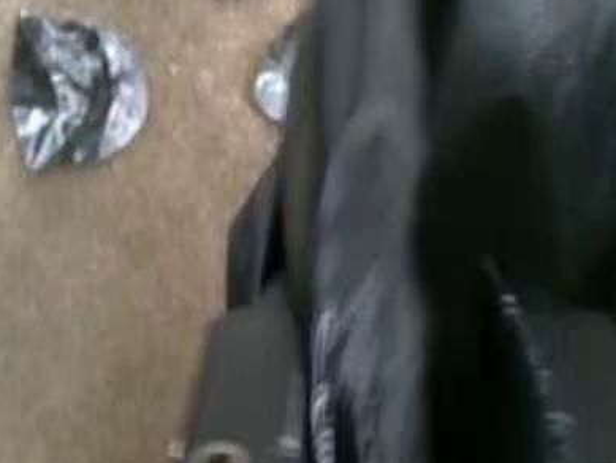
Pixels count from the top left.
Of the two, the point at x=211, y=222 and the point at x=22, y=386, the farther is the point at x=211, y=222.
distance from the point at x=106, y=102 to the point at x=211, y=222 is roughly 3 inches
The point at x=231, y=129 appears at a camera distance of 16 inches.
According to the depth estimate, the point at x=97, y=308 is 14 inches from the camera.
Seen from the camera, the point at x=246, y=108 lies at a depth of 16 inches.
